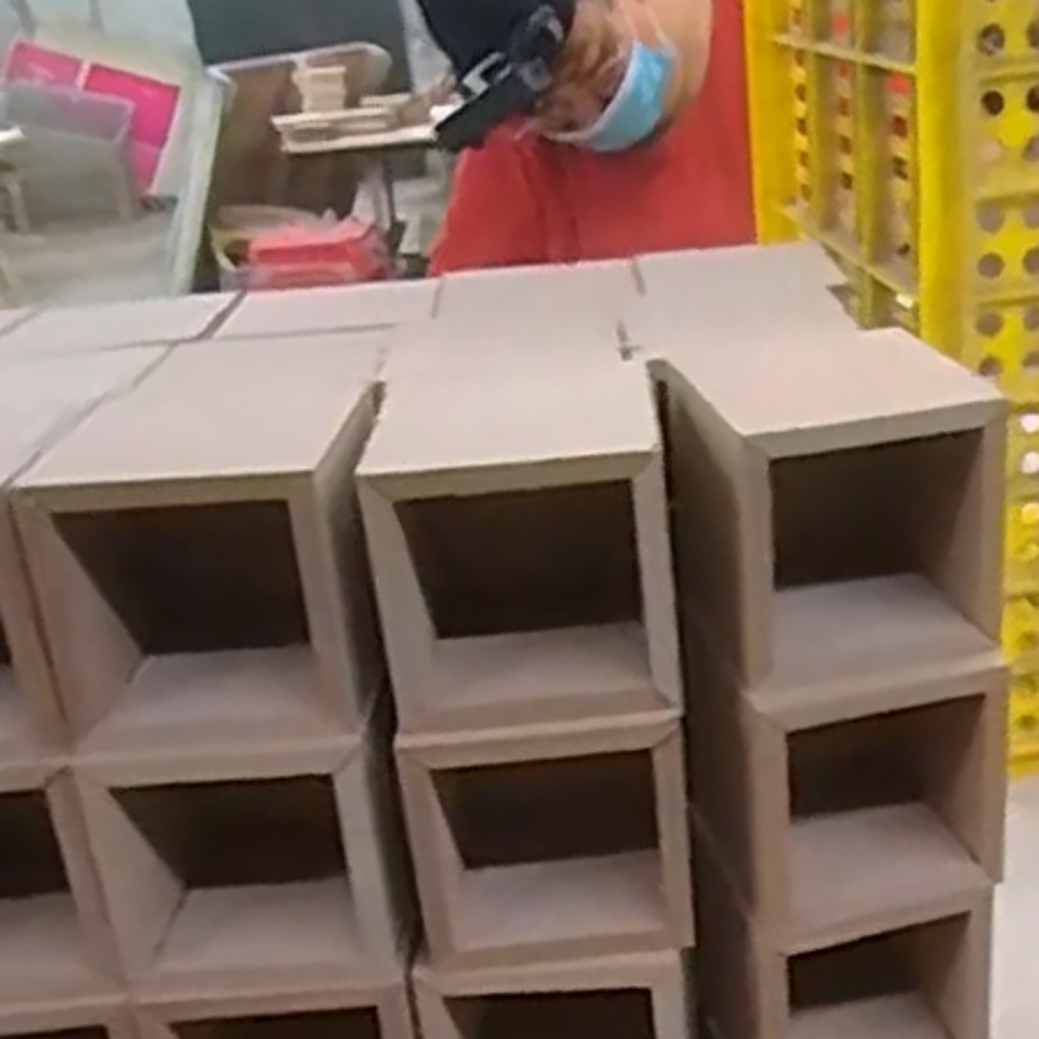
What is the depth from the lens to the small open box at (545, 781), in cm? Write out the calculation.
Opposite edges: (410, 851), (687, 825)
Physical span across the line of sight: about 6.6 cm
Apparent span = sqrt((687 - 410)^2 + (851 - 825)^2) = 278 px
Focal length: about 1400 px
Distance = focal length * physical span / apparent span = 1400 * 6.6 / 278 = 33.2 cm
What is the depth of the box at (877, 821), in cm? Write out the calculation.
Opposite edges: (712, 805), (1005, 805)
Physical span across the line of sight: about 7.0 cm
Apparent span = 1005 - 712 = 293 px
Distance = focal length * physical span / apparent span = 1400 * 7.0 / 293 = 33.4 cm
